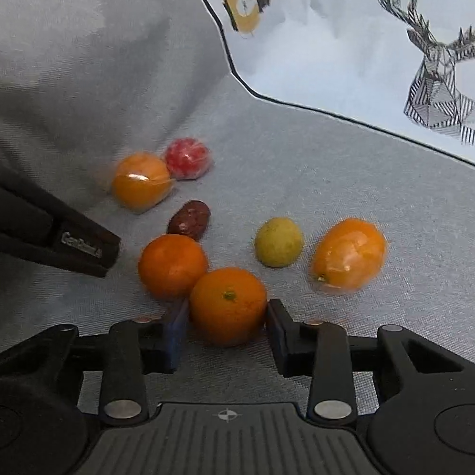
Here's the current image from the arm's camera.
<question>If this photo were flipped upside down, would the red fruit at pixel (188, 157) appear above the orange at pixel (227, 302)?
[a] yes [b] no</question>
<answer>b</answer>
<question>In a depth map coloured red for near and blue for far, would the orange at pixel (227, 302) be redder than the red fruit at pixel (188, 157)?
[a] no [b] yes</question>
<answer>b</answer>
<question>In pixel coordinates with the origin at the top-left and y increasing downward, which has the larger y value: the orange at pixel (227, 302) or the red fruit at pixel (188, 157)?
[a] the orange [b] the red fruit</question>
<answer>a</answer>
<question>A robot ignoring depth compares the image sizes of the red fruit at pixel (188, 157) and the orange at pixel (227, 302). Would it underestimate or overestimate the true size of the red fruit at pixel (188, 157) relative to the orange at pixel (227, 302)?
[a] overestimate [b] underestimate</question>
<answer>b</answer>
